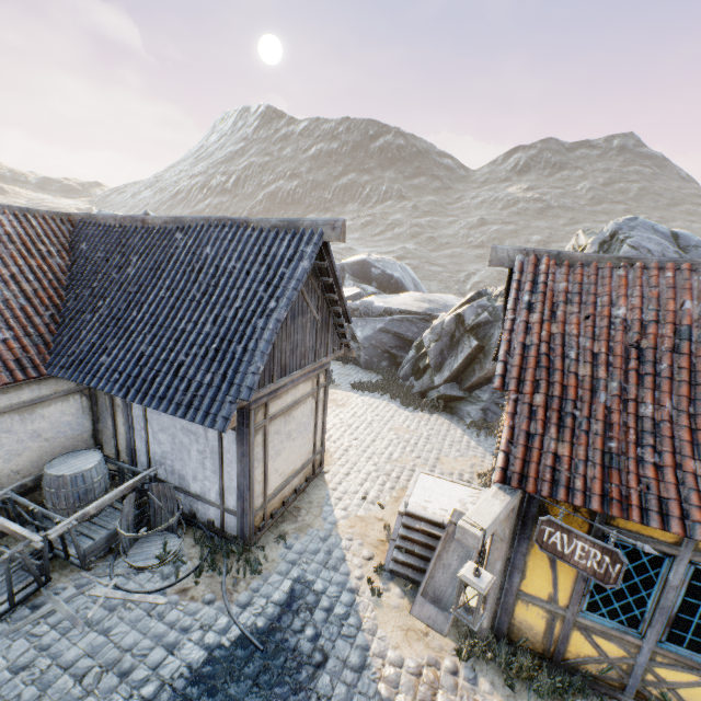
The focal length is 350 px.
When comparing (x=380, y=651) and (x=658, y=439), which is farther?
(x=380, y=651)

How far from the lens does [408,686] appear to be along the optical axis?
15.5ft

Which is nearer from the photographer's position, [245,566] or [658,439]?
[658,439]

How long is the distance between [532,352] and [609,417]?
1.21 m

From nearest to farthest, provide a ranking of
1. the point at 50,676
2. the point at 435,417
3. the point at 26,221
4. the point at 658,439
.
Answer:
the point at 658,439, the point at 50,676, the point at 26,221, the point at 435,417

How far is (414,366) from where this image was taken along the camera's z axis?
51.2ft

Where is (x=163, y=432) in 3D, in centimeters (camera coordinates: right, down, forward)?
(-375, 164, 704)

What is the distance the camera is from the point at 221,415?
512 centimetres

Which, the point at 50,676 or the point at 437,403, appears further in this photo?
the point at 437,403

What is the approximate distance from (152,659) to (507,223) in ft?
254

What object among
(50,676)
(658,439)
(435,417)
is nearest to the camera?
(658,439)

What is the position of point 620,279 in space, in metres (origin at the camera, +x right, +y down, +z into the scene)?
(4.04, -1.06, 5.24)

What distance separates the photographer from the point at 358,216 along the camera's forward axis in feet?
256

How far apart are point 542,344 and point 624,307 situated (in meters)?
1.27

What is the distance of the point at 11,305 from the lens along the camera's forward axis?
22.4 feet

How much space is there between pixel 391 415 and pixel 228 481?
733 centimetres

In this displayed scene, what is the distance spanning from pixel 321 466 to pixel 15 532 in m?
5.82

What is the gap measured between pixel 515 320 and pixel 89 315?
26.4ft

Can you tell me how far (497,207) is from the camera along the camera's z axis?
3000 inches

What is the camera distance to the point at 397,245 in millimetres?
60594

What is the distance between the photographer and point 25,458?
666cm

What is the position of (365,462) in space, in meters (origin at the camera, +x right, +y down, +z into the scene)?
(0.41, 3.14, 9.79)

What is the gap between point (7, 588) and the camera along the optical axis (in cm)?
512
